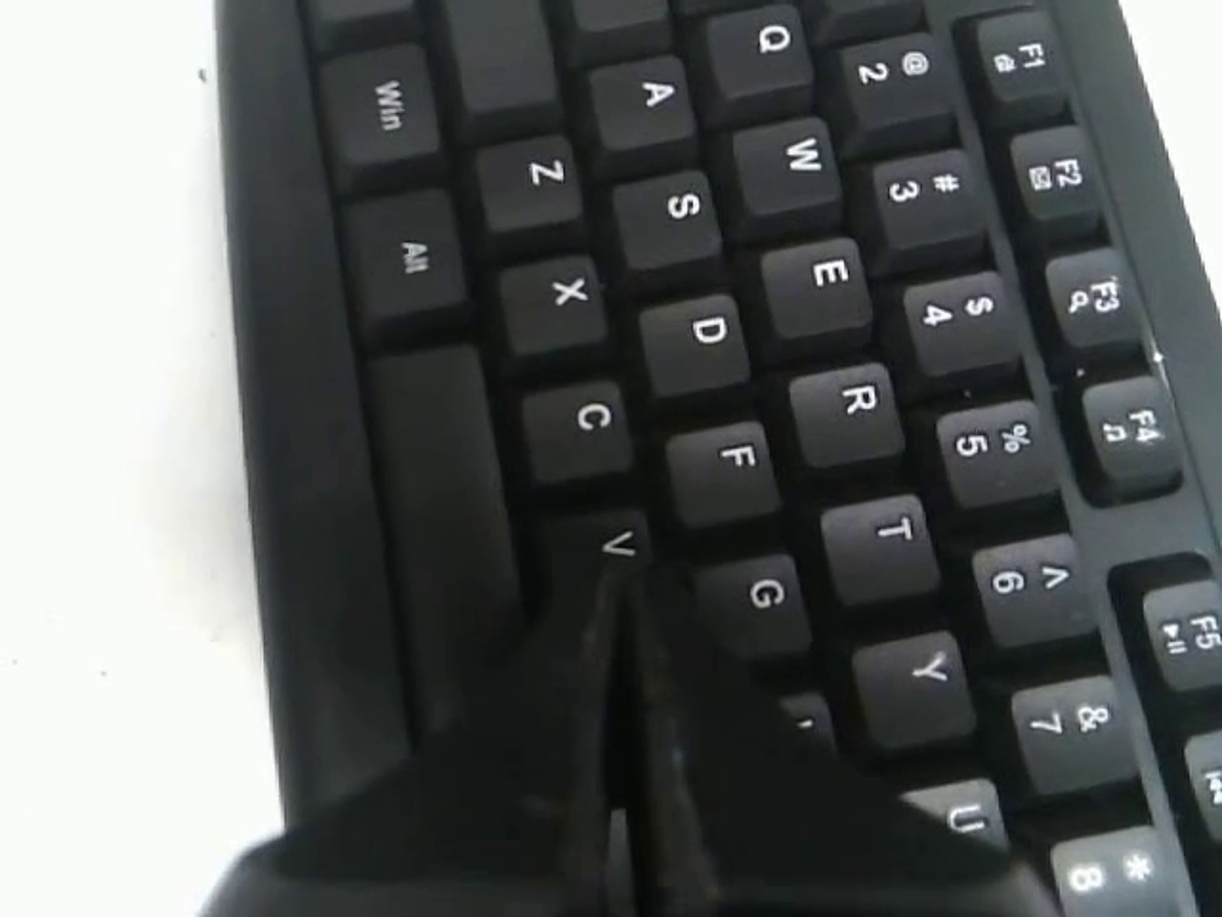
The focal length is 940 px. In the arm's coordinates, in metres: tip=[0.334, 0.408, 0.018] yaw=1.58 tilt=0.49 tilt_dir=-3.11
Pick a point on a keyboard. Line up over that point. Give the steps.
Keyboard: at (821, 287)
Where the gripper would land: (620, 676)
Gap right in the image ~ 0.029 m
Gap up in the image ~ 0.055 m
Image right, in the arm's axes = (cos(yaw), sin(yaw)) = (cos(1.58), sin(1.58)) = (-0.009, 1.000)
Image up, in the arm's axes = (-sin(yaw), cos(yaw)) = (-1.000, -0.009)
Move = gap right * image right + gap up * image up = 0.029 * (-0.009, 1.000) + 0.055 * (-1.000, -0.009) = (-0.055, 0.029) m
Target = tip + move = (0.334, 0.408) + (-0.055, 0.029) = (0.279, 0.437) m
Length of the move = sqrt((-0.055)**2 + 0.029**2) = 0.062 m
Lined up already (within 0.02 m)? 0.062 >= 0.02, so no
